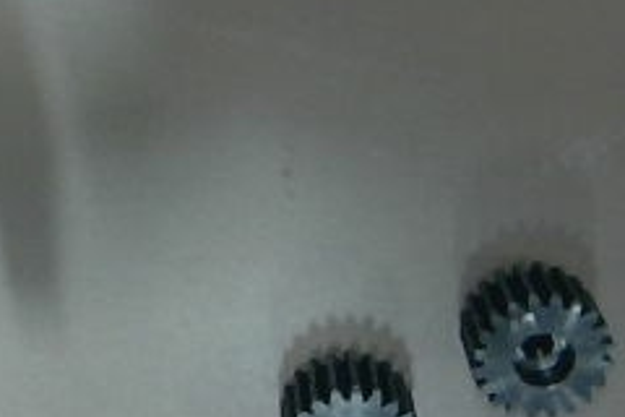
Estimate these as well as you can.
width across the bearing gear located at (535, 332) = 21 mm
